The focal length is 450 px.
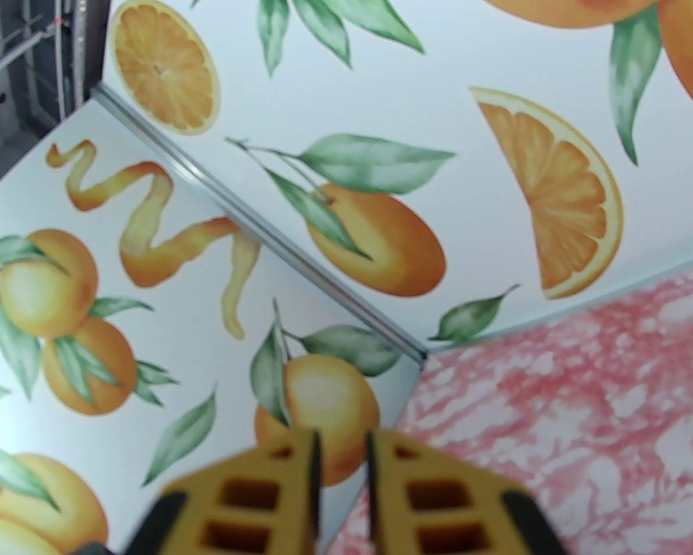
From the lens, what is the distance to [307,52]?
52.3 centimetres

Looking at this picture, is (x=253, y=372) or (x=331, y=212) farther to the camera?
(x=253, y=372)

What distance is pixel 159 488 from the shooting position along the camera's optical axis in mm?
682

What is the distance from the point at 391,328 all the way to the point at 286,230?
0.307 meters

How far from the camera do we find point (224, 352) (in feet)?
2.672

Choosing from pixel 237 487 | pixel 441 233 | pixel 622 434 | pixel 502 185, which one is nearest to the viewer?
pixel 237 487

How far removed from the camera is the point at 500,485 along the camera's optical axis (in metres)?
0.065

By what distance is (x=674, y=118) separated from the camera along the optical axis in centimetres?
34.4

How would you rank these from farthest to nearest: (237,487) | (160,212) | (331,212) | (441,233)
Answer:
(160,212), (331,212), (441,233), (237,487)

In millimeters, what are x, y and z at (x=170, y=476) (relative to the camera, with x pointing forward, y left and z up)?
(700, 317, -370)

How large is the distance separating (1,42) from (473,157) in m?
3.216

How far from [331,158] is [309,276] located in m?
0.319

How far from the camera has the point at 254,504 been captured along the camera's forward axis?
0.250 ft

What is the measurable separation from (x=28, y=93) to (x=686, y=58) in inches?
162.34

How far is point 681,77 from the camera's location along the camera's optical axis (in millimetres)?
306

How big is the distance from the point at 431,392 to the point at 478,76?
0.580m

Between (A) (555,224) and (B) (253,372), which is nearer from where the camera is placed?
(A) (555,224)

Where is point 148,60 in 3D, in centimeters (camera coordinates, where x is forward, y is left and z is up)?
(67.4, 36.4, 38.5)

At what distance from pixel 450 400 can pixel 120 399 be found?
0.585 meters

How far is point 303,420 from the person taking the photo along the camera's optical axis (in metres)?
0.848

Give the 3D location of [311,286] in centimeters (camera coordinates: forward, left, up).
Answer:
(93.3, 7.3, -1.9)

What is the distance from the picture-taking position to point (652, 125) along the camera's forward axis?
36.8cm

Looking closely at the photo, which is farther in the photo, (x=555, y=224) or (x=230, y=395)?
(x=230, y=395)
